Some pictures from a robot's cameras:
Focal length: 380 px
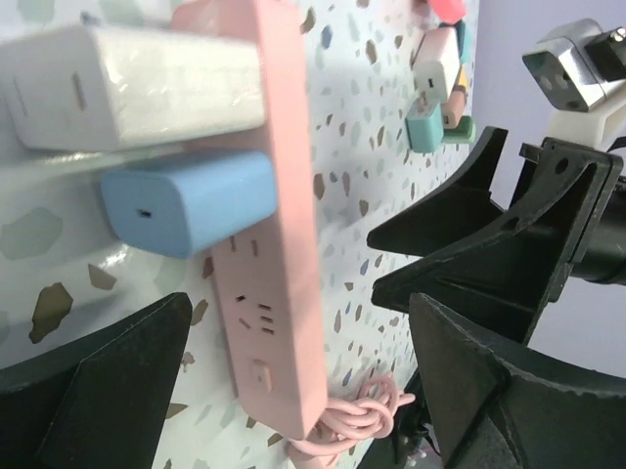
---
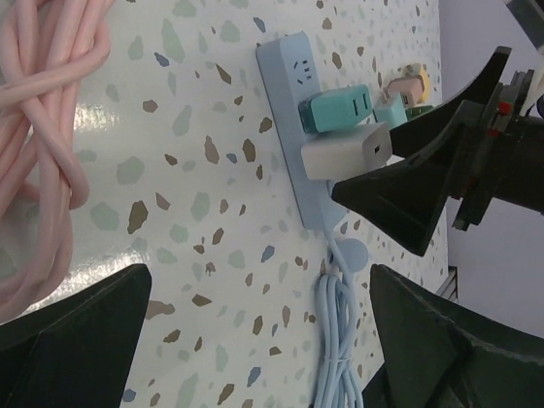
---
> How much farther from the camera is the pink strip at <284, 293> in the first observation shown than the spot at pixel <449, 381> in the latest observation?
3.1 inches.
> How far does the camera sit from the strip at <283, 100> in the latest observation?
Approximately 12.4 inches.
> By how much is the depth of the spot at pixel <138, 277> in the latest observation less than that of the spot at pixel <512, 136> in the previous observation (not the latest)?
20.4 inches.
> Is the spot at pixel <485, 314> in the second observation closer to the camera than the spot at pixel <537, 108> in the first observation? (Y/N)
N.
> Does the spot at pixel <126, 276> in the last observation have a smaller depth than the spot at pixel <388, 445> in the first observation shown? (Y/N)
Y.
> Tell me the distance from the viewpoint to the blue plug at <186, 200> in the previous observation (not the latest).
Approximately 4.3 inches.
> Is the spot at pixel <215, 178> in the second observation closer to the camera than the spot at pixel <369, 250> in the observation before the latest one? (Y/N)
Y.
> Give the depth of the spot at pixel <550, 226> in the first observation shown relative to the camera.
Approximately 6.9 inches.
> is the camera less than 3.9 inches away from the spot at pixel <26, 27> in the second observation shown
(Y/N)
N.
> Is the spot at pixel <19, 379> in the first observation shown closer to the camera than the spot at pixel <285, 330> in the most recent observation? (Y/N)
Y.
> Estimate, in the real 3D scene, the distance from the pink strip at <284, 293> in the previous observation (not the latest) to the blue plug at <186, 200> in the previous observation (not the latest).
Approximately 2.6 inches.
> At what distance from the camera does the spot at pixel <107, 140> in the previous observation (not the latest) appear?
Approximately 3.7 inches.
